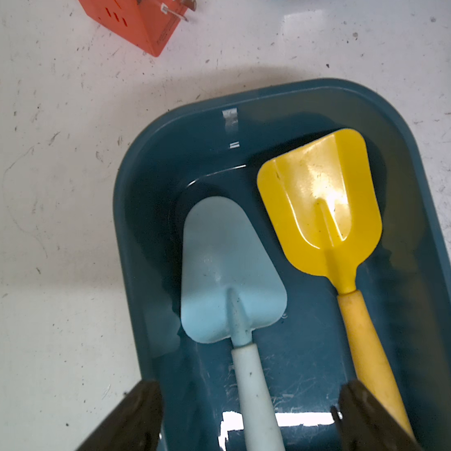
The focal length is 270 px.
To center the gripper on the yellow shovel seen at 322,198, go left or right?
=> right
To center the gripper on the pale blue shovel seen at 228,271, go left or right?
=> left
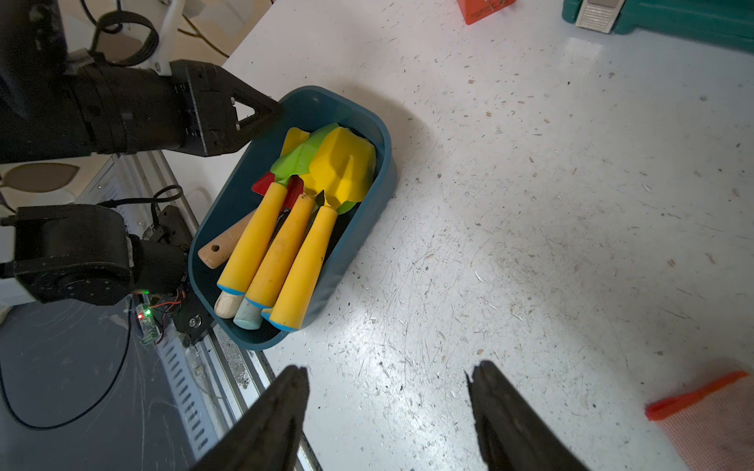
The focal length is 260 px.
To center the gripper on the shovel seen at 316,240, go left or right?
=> left
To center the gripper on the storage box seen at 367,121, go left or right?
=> left
